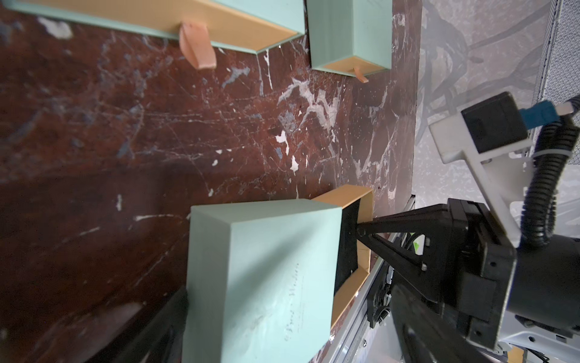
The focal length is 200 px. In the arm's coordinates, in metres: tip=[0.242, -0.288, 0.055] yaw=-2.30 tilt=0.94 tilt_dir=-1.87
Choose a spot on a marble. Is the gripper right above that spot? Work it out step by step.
Marble: at (133, 138)
Going straight down, the gripper lands at: (281, 292)
Gap right in the picture: about -0.043 m
Gap up in the picture: about 0.068 m
Picture right, in the arm's axes = (cos(yaw), sin(yaw)) = (cos(-2.30), sin(-2.30)) = (-0.666, -0.746)
Picture up, in the arm's axes = (-sin(yaw), cos(yaw)) = (0.746, -0.666)
Move = gap right * picture right + gap up * picture up = -0.043 * (-0.666, -0.746) + 0.068 * (0.746, -0.666) = (0.079, -0.013) m
Goal = tip + move = (0.242, -0.288) + (0.079, -0.013) = (0.321, -0.301) m
Length of the move = sqrt(0.079^2 + (-0.013)^2) = 0.080 m
Lined up (within 0.02 m)? 0.080 >= 0.02, so no
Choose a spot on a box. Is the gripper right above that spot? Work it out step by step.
Box: at (349, 25)
Going straight down, the gripper lands at: (281, 292)
Gap right in the picture: about 0.073 m
Gap up in the picture: about 0.142 m
Picture right, in the arm's axes = (cos(yaw), sin(yaw)) = (cos(-2.30), sin(-2.30)) = (-0.666, -0.746)
Picture up, in the arm's axes = (-sin(yaw), cos(yaw)) = (0.746, -0.666)
Move = gap right * picture right + gap up * picture up = 0.073 * (-0.666, -0.746) + 0.142 * (0.746, -0.666) = (0.057, -0.149) m
Goal = tip + move = (0.242, -0.288) + (0.057, -0.149) = (0.299, -0.437) m
Length of the move = sqrt(0.057^2 + (-0.149)^2) = 0.160 m
Lined up (within 0.02 m)? 0.160 >= 0.02, so no
